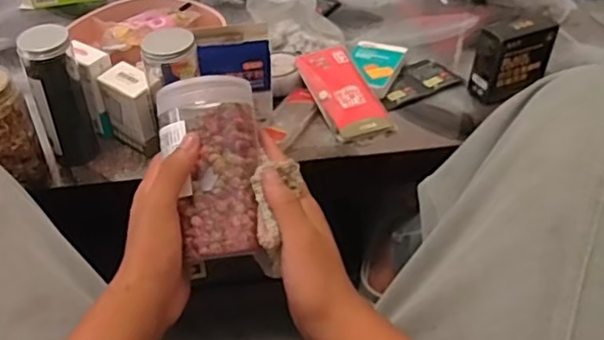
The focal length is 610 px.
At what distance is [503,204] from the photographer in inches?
20.77

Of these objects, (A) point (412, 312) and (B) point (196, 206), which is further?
(A) point (412, 312)

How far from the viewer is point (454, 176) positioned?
26.40 inches

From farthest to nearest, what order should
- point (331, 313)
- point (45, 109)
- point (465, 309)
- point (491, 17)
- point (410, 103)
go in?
point (491, 17) > point (410, 103) > point (45, 109) > point (465, 309) > point (331, 313)

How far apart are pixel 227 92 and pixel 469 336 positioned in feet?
0.87

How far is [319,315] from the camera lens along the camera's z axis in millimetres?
447

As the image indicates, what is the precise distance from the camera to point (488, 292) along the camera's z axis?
0.50 meters

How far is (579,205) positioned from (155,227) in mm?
323

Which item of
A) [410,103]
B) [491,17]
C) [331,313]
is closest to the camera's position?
[331,313]

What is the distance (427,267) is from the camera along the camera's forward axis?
541mm

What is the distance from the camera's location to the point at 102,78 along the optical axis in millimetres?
752

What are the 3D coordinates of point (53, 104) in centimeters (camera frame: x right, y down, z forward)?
(-31.0, -8.1, 71.6)

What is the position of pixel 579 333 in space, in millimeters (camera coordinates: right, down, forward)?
(189, 113, 462)

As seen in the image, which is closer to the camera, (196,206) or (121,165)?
(196,206)

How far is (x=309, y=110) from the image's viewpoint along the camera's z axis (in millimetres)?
851

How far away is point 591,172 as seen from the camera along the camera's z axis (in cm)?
51.0

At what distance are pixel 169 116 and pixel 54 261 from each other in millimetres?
165

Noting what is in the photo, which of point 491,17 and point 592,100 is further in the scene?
point 491,17

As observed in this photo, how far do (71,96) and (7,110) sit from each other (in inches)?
3.12

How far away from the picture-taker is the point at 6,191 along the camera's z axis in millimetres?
541

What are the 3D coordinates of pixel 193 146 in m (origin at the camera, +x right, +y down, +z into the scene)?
(-0.084, -0.018, 0.456)

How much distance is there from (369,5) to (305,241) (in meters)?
0.74

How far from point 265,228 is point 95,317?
0.14m
